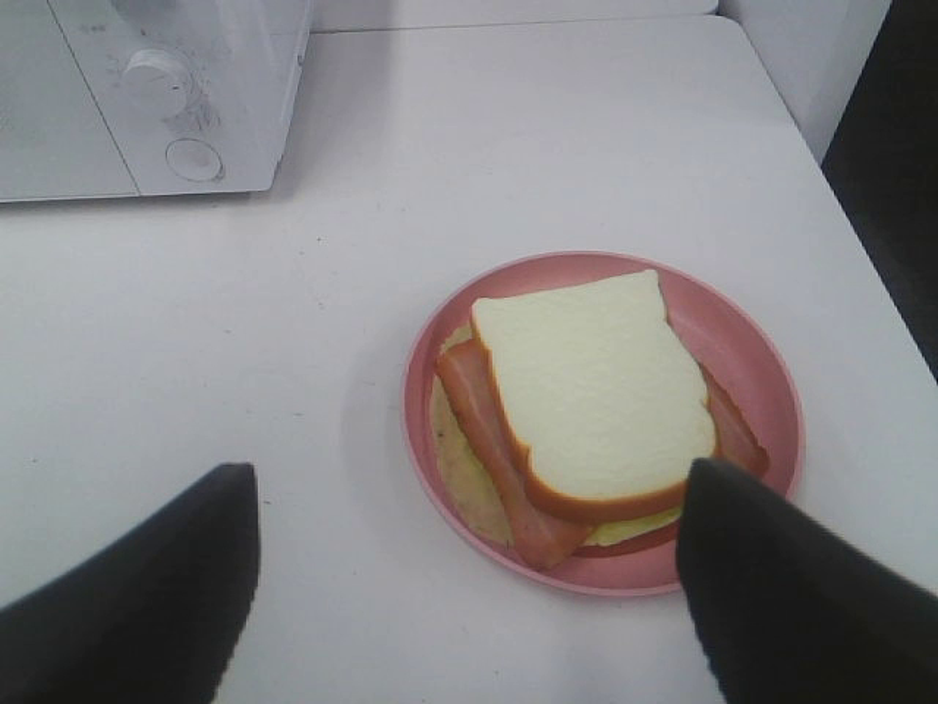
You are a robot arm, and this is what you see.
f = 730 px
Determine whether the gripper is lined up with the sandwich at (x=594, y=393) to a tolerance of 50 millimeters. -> No
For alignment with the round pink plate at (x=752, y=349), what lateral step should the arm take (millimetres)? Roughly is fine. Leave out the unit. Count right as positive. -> +163
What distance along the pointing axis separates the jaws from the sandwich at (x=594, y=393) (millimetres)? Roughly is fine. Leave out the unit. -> 222
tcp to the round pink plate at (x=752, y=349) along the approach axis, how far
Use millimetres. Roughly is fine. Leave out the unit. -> 271
